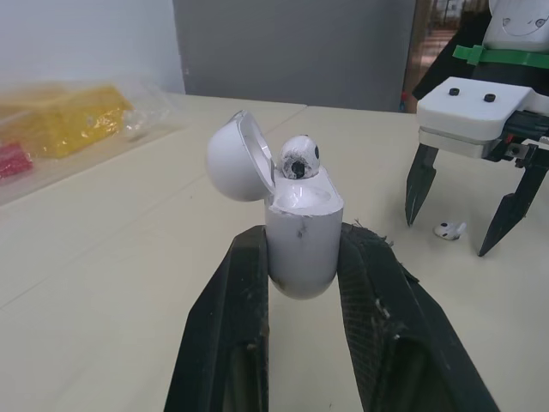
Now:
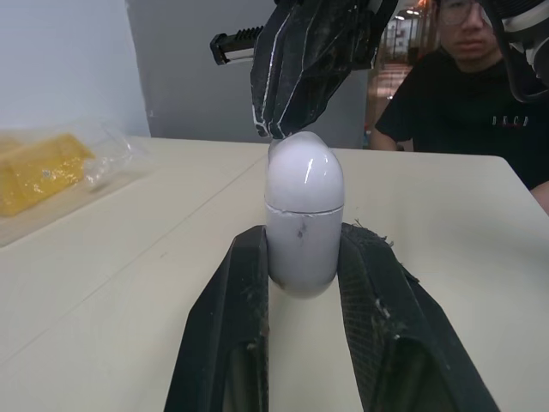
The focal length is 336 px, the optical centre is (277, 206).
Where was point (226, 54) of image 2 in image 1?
moved
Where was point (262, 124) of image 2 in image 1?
moved
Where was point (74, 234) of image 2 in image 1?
[115, 177]
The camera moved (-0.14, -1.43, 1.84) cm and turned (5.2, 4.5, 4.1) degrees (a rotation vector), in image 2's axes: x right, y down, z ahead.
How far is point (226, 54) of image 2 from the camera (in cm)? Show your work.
Match in image 1: it moved, so can't triangulate
Estimated depth ≈ 15.3 cm
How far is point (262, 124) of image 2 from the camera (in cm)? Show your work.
Match in image 1: it moved, so can't triangulate
Estimated depth ≈ 9.2 cm
